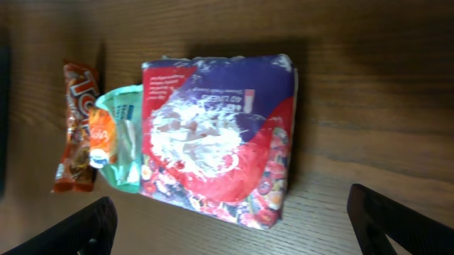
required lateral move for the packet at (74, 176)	left
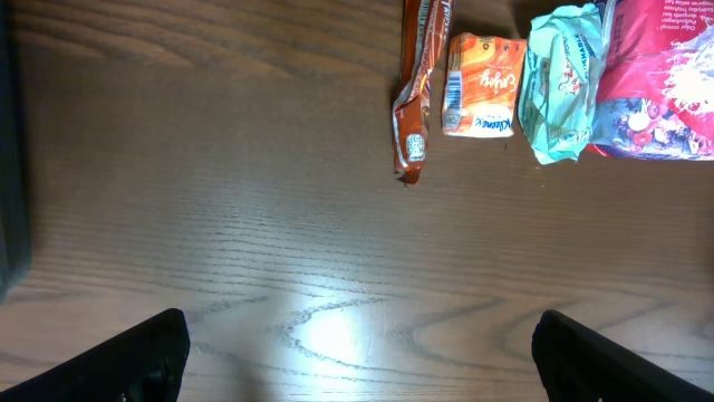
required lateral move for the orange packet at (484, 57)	right
